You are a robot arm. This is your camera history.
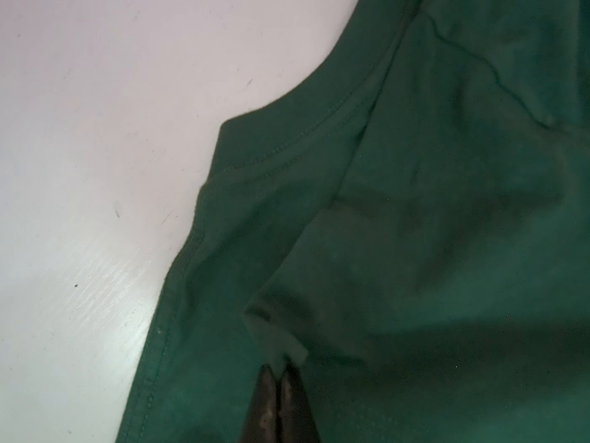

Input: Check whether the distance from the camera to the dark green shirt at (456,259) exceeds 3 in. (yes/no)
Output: yes
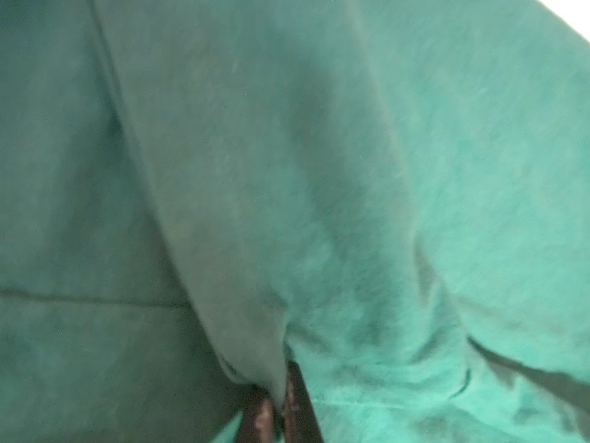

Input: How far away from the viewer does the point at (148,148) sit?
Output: 2.9 in
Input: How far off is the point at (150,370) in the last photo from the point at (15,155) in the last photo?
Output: 2.5 in
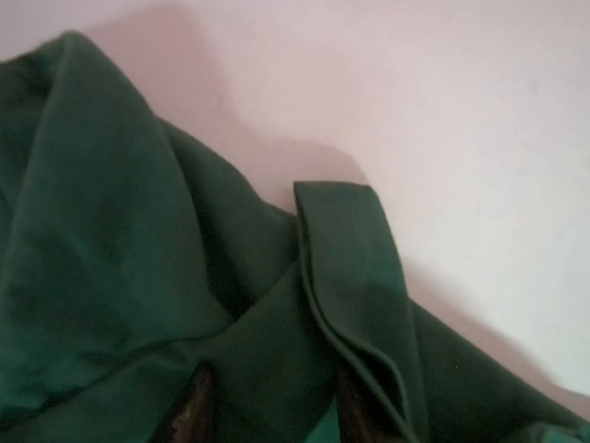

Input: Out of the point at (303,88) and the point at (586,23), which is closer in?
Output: the point at (303,88)
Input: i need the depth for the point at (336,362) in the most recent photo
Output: 3.5 in
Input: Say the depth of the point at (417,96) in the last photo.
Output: 4.5 in
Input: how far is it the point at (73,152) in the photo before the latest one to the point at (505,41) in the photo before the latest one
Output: 6.1 in
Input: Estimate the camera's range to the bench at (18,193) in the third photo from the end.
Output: 5.2 in
